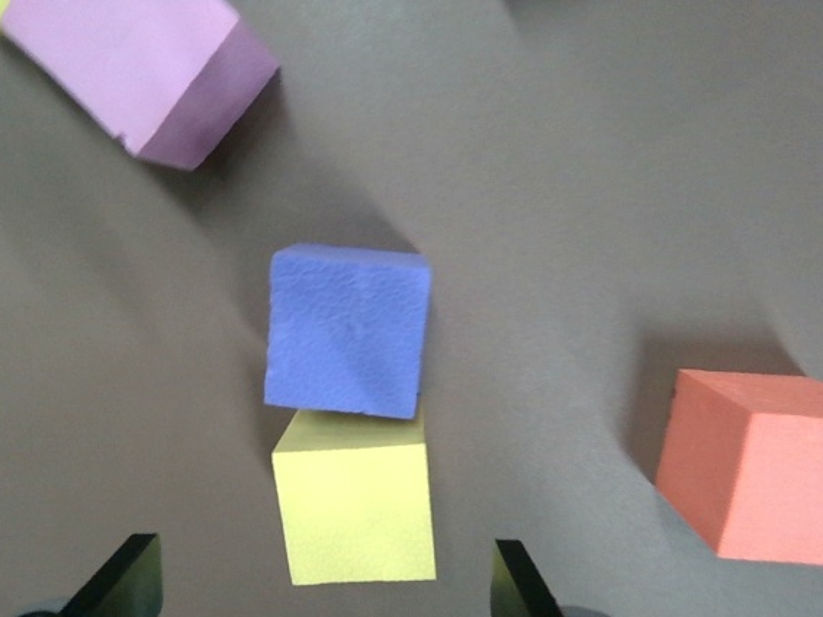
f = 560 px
Aiming the tool tip at the pink block at (x=740, y=471) without moving forward requires 6.1 inches to the right and 0.5 inches up.
Of the yellow block at (x=350, y=472) and the purple-blue matte foam cube, the fingers are closer to the yellow block.
Depth-wise, along the approach, the pink block at (x=740, y=471) lies in front of the fingers by 2.0 inches.
